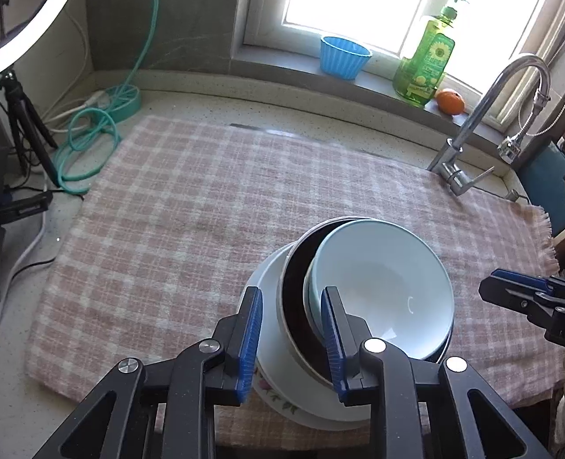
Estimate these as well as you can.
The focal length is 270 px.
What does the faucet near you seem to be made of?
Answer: Shiny metal
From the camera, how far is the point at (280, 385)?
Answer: about 7.1 in
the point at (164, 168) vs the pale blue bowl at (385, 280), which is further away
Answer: the point at (164, 168)
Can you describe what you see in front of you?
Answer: I see a counter covered with a checked cloth, with a stack of dishes on it near my dark gripper fingers. Behind it is a windowsill holding a few small items, with a metal faucet on the right. A coiled teal hose and some cables lie on the left.
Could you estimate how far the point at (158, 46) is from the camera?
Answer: about 16.9 in
